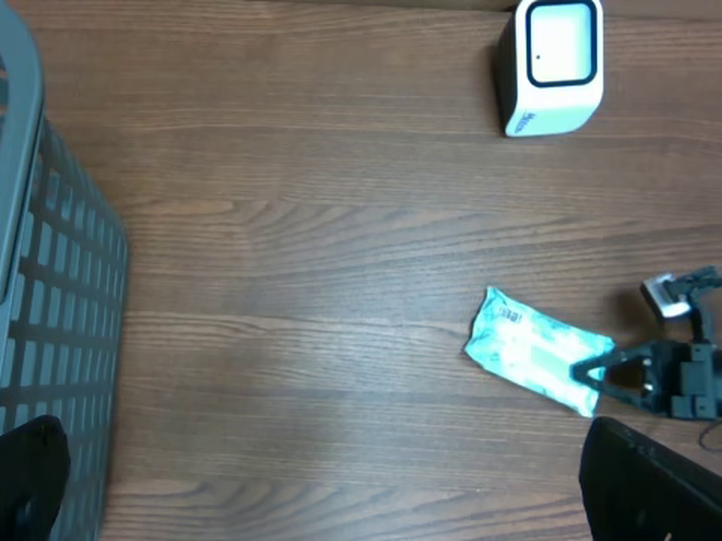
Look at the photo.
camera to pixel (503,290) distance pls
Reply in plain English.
Its depth is about 52.5 cm.
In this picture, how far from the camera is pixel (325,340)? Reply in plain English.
Pixel (325,340) sits about 49.4 cm away.
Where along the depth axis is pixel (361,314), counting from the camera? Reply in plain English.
Roughly 50.4 cm.
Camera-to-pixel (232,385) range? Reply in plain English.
Somewhere near 47.5 cm.
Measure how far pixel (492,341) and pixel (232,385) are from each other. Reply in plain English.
It's about 26.5 cm.
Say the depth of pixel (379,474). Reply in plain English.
47.4 cm.
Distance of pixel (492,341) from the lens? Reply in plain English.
Close to 50.6 cm.
